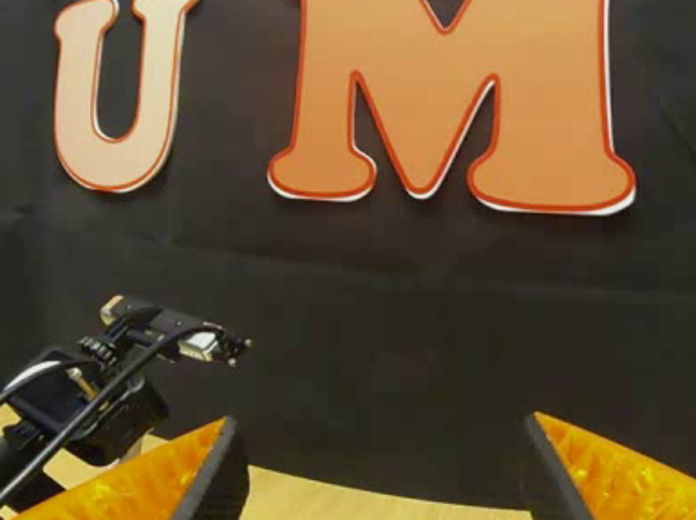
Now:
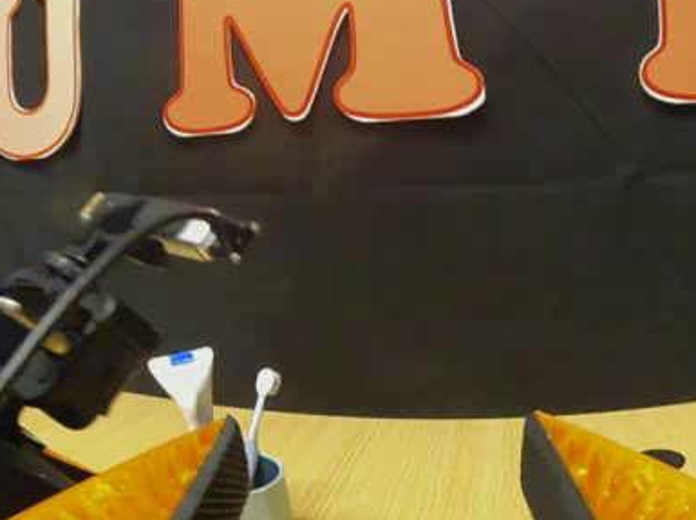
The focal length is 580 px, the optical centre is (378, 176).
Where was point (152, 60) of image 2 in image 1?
[261, 106]
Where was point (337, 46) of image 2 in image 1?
[477, 121]
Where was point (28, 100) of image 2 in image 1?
[112, 127]
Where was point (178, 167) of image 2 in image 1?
[275, 227]
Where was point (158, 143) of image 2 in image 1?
[256, 198]
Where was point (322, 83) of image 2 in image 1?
[456, 161]
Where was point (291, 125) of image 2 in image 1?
[414, 202]
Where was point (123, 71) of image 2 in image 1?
[226, 112]
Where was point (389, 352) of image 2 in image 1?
[478, 447]
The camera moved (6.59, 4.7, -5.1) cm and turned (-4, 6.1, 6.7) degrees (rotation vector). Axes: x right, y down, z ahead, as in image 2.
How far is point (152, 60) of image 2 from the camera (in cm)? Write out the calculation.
Same point in image 1: (261, 106)
Lens distortion: too large to triangulate
Depth ≈ 63.8 cm
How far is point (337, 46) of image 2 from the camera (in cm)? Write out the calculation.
Same point in image 1: (477, 121)
Lens distortion: too large to triangulate
Depth ≈ 56.7 cm
